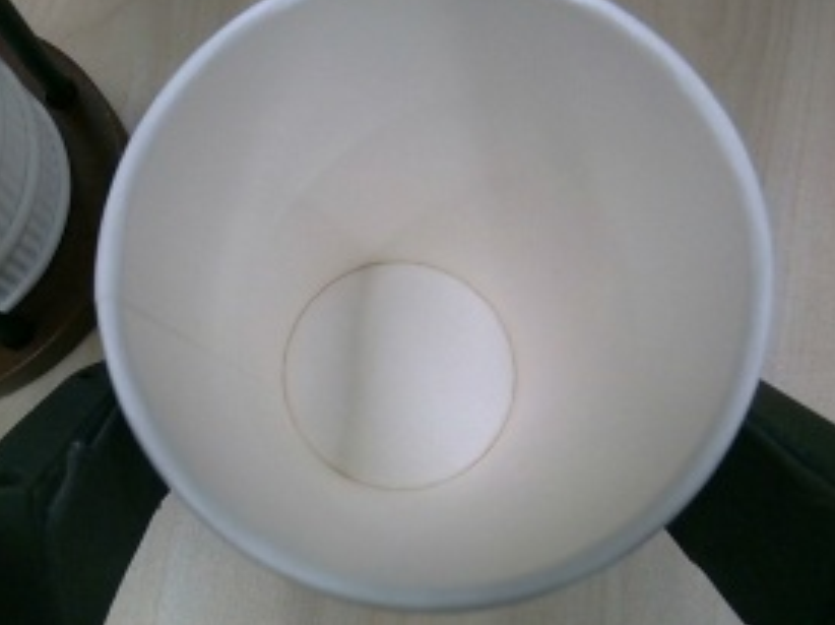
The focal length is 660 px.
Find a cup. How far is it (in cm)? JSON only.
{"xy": [437, 248], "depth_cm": 14.5}
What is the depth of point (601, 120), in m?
0.081
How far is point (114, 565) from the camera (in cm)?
7.9
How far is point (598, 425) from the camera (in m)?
0.089
